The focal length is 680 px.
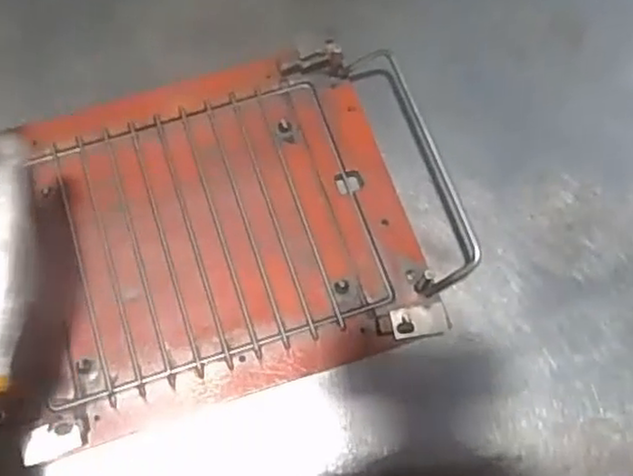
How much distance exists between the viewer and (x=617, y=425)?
471mm

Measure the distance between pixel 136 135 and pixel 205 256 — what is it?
0.362 feet

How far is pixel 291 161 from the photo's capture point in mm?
506

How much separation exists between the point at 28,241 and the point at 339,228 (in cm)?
21.5

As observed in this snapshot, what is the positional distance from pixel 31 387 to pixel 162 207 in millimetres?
151

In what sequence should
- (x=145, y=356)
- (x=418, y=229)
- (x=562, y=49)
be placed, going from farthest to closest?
(x=562, y=49) → (x=418, y=229) → (x=145, y=356)

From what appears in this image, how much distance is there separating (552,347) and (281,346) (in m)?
0.188

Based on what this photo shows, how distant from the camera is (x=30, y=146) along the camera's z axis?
0.496 meters

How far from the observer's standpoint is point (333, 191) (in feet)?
1.650

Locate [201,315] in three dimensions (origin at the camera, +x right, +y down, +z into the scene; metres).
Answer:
(-0.079, 0.053, 0.466)

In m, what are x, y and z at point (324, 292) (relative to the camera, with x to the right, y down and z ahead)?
(0.005, 0.038, 0.476)

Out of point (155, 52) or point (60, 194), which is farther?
point (155, 52)

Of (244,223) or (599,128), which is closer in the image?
(244,223)

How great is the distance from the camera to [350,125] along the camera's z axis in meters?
0.517

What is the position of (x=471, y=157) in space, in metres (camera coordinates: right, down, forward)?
(0.117, -0.061, 0.523)

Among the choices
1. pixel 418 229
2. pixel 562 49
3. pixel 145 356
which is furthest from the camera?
pixel 562 49

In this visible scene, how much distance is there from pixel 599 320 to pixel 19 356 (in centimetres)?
40.2

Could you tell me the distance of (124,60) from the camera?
1.801 feet

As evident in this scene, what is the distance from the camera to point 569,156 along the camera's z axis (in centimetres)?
52.6

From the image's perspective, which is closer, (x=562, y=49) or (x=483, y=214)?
(x=483, y=214)

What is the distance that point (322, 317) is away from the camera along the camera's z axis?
1.546 ft

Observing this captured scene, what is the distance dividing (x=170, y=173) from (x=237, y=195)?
52 mm

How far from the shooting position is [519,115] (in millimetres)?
539
